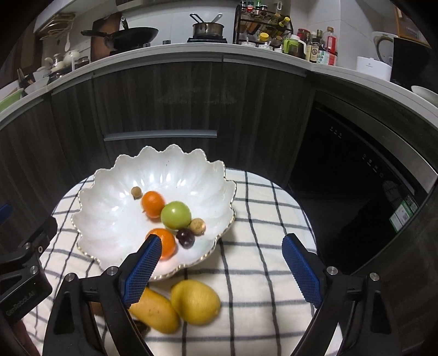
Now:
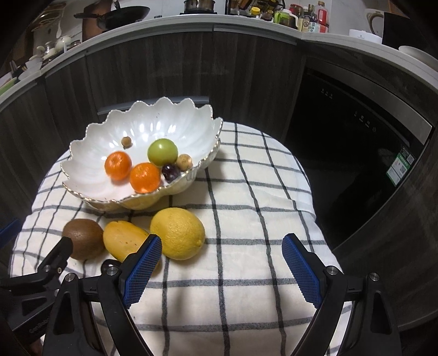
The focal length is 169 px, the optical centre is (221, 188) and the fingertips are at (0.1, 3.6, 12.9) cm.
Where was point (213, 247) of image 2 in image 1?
[226, 309]
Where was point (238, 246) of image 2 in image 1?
[248, 308]
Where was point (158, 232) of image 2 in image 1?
[178, 303]
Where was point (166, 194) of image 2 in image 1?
[183, 267]
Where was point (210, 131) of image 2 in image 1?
[223, 193]
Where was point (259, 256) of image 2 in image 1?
[266, 317]
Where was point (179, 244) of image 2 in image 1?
[199, 316]
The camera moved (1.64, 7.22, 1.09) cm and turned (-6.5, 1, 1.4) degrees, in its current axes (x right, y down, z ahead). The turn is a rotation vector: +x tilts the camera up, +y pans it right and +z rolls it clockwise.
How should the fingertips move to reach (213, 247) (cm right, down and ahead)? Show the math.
In image 1: (226, 309)
Lens distortion: too large to triangulate
Estimated depth ~ 19.3 cm
Right of the camera ~ -0.9 cm
Down from the camera ~ 7.0 cm
Offset = (right, down, depth) - fingertips = (-0.9, 7.0, 19.3) - (0.1, 3.6, 12.9) = (-1.0, 3.4, 6.4) cm
Between the fingers? no
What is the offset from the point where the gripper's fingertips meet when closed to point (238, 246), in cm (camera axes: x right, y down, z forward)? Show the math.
In image 1: (248, 308)
Lens distortion: too large to triangulate
Estimated depth ~ 19.6 cm
Right of the camera ~ 2.1 cm
Down from the camera ~ 7.0 cm
Offset = (right, down, depth) - fingertips = (2.1, 7.0, 19.6) - (0.1, 3.6, 12.9) = (2.0, 3.4, 6.7) cm
Between the fingers? no
